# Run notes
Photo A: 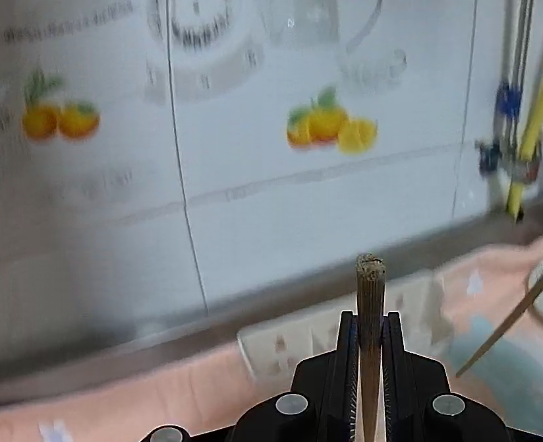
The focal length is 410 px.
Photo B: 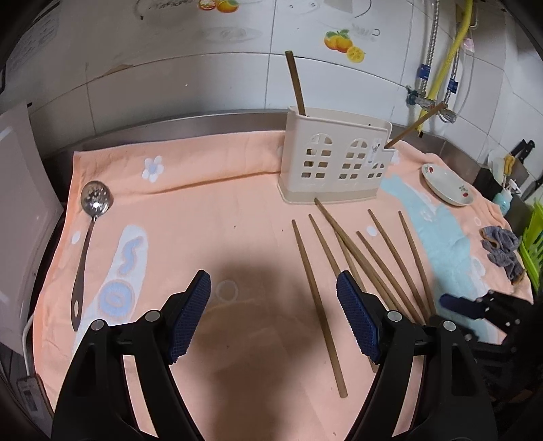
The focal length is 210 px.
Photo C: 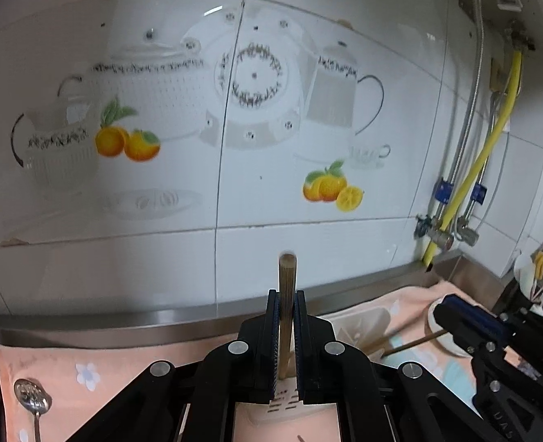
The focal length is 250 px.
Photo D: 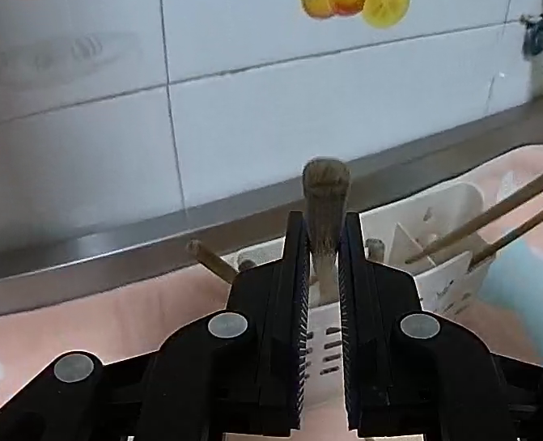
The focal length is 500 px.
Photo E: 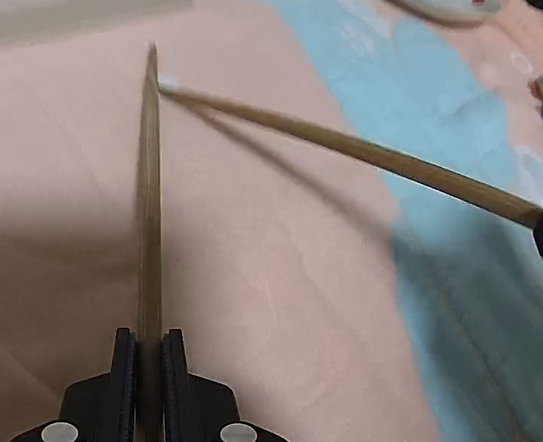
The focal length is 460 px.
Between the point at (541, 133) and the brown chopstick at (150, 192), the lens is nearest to the brown chopstick at (150, 192).
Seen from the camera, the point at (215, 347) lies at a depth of 154 millimeters.
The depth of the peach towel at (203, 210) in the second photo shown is 300 millimeters.
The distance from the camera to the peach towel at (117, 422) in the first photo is 353 millimeters.
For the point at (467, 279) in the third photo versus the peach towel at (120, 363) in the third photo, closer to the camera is the peach towel at (120, 363) in the third photo.
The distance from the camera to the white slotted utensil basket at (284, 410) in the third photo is 240 millimeters.
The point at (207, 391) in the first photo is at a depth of 379 millimeters.
